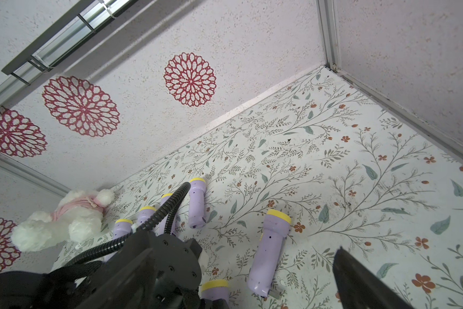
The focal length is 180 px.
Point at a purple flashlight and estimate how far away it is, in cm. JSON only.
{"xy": [277, 221], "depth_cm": 30.6}
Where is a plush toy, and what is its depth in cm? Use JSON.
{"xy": [73, 223], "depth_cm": 51.3}
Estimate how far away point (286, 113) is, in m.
0.544
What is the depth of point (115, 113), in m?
0.639
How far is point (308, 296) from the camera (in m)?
0.263
